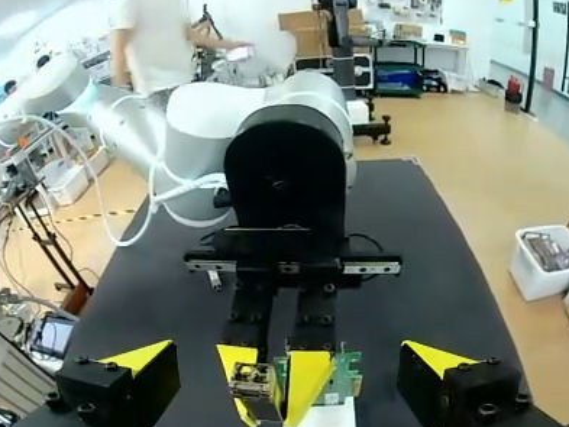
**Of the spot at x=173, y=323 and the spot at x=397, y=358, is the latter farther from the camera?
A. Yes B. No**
B

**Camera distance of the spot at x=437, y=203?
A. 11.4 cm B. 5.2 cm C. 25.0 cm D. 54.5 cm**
D

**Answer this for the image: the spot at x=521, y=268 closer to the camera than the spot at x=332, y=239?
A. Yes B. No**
B

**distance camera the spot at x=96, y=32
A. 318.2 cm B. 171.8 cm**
A

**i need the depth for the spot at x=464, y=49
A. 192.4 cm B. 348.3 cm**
B

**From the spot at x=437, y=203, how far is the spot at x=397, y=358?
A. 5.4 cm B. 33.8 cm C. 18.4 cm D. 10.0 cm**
B

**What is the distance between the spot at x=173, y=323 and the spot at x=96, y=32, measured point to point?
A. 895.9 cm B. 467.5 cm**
B

